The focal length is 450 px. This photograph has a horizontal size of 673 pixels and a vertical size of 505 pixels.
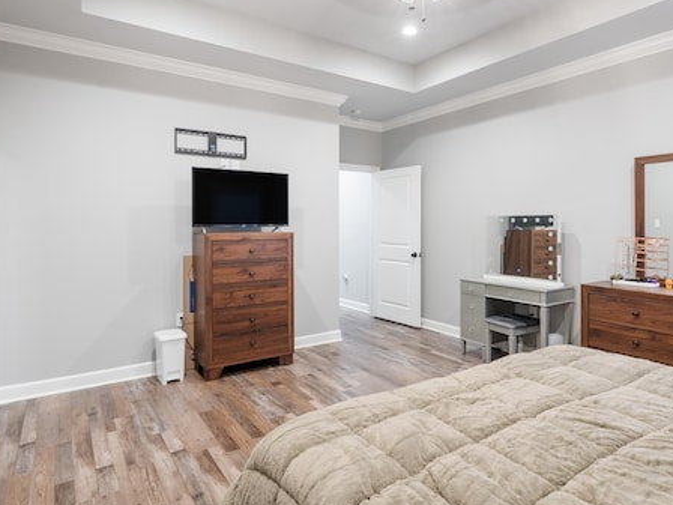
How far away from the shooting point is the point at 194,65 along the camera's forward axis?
4014 millimetres

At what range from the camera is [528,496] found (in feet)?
3.37

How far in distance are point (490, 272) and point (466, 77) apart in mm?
1950

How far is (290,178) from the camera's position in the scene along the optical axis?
4661 mm

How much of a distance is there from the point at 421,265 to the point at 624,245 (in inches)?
93.3

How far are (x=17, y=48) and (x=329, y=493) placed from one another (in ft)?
12.8

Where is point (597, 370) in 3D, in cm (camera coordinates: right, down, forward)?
(111, 50, 186)

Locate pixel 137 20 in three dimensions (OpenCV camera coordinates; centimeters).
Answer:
(-142, -168, 328)

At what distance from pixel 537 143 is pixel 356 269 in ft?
11.2

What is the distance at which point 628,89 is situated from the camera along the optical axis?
3.43m

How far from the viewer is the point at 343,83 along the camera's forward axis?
14.4ft

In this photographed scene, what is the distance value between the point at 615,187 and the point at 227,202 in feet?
11.0

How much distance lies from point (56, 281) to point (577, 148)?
4460 millimetres

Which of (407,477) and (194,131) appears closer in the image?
(407,477)

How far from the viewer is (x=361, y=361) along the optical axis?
4.30 meters

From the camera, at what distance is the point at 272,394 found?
3504 millimetres

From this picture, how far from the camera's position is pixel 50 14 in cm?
316

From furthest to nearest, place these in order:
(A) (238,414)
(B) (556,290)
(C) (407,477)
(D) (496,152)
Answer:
(D) (496,152) → (B) (556,290) → (A) (238,414) → (C) (407,477)

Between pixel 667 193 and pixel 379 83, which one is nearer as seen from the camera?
pixel 667 193

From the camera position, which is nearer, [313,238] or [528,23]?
[528,23]

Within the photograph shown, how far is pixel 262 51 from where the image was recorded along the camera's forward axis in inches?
148

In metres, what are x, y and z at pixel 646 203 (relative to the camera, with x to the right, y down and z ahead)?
(2.45, -0.39, 3.35)

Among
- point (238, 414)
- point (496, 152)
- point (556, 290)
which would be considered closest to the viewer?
point (238, 414)
